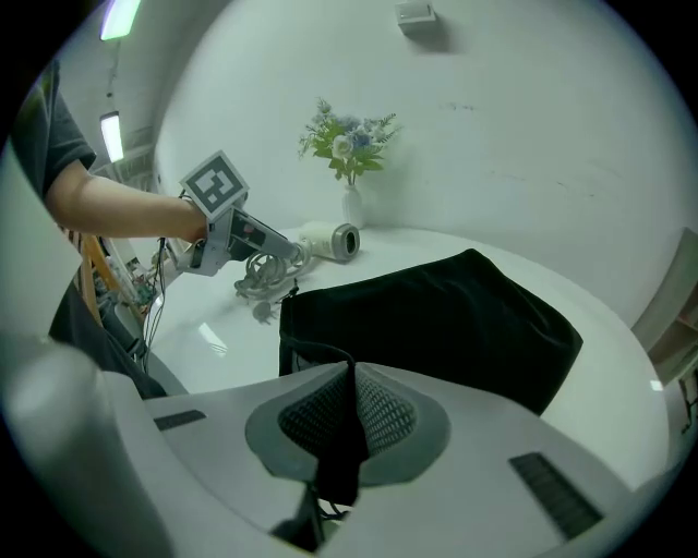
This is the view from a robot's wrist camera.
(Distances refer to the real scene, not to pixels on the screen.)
The distance from pixel column 221, row 238 to pixel column 437, row 176 is 474 millimetres.
In this photo, of pixel column 339, row 409 and pixel column 390, row 235, the more distant one is pixel column 390, row 235.
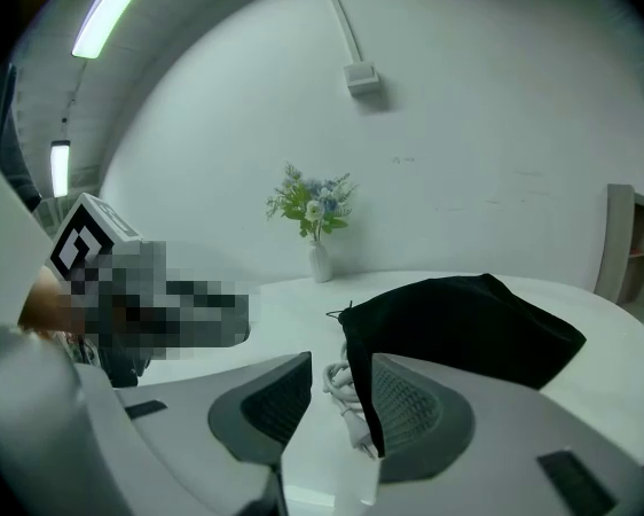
The distance from pixel column 249, row 155 to pixel column 244, row 276 is 484 millimetres.
In this photo, of pixel column 244, row 276 and pixel column 338, row 170, the more distant one is pixel column 244, row 276.
